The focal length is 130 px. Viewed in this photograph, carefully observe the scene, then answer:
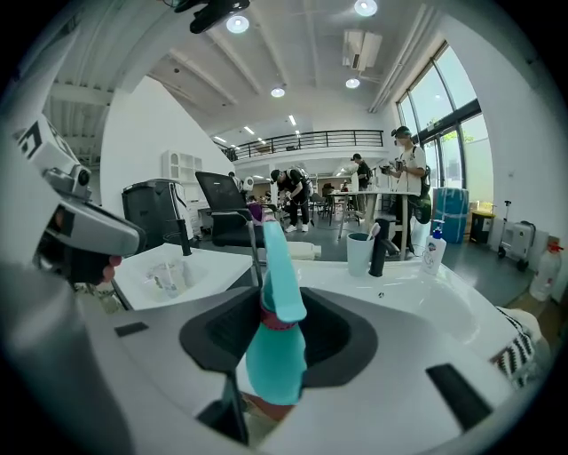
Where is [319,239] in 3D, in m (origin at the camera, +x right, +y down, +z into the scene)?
(0.591, 0.252, 2.135)

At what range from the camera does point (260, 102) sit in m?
4.82

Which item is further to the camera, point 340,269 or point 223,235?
point 223,235

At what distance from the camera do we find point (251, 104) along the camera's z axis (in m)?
4.91

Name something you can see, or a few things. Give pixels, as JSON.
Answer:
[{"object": "soap bottle", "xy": [432, 248]}]

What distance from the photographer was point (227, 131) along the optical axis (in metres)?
5.81

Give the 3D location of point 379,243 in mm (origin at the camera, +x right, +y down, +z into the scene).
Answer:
(272, 54, 329)

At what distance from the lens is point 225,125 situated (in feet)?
18.28

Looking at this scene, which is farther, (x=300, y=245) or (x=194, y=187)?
(x=194, y=187)

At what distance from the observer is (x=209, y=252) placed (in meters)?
0.59

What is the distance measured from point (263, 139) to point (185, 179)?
466.8 cm

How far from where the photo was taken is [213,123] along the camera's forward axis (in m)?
5.57

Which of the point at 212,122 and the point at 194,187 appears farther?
the point at 212,122

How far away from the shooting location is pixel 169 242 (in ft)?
4.18

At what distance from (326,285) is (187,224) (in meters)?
1.91

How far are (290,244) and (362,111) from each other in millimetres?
6894

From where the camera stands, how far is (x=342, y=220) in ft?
6.59

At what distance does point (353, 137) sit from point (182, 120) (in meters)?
6.05
